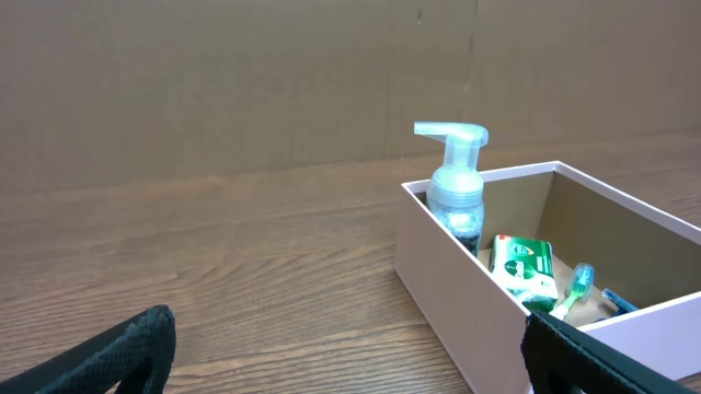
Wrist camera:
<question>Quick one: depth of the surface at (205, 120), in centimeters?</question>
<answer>54.7 cm from the camera.</answer>
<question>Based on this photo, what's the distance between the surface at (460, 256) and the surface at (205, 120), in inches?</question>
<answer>The distance is about 17.9 in.</answer>
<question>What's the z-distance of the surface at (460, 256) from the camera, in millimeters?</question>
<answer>About 249 mm.</answer>
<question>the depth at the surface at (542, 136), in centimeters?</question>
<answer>The surface at (542, 136) sits about 71.4 cm away.</answer>
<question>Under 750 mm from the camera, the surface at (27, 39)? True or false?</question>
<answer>true</answer>
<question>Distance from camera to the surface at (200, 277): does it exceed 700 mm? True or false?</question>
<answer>false</answer>
